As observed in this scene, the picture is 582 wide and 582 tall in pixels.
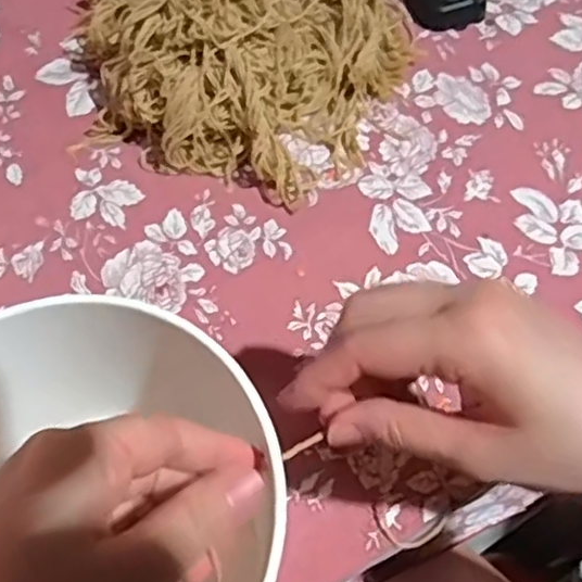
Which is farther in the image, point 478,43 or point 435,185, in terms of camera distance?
point 478,43

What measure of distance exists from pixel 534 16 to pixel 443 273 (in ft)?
0.78

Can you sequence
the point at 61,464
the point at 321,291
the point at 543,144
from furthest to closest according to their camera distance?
the point at 543,144 → the point at 321,291 → the point at 61,464

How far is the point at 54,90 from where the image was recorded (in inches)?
20.69

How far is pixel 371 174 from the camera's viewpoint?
48.4 centimetres

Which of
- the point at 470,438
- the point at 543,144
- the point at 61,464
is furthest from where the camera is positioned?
the point at 543,144

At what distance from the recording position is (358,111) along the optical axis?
0.51 metres

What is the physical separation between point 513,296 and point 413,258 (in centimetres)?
18.9

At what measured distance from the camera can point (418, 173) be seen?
0.48m

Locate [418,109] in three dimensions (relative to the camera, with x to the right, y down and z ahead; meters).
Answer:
(0.090, -0.129, 0.511)

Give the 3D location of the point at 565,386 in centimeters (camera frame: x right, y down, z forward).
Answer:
(9.4, 3.2, 25.7)

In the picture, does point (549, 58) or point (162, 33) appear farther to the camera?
point (549, 58)

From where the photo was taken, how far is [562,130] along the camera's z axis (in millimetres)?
500

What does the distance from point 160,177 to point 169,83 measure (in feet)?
0.22

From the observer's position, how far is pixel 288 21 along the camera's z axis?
481 mm

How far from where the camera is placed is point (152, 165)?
0.49 meters

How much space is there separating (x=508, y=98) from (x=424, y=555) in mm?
359

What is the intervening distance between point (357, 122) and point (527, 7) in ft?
0.58

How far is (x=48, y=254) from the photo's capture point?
18.14 inches

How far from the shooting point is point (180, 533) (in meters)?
0.23

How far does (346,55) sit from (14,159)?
9.80 inches

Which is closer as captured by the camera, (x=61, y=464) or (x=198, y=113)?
(x=61, y=464)

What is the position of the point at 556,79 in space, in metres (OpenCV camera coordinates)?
(0.189, -0.151, 0.520)
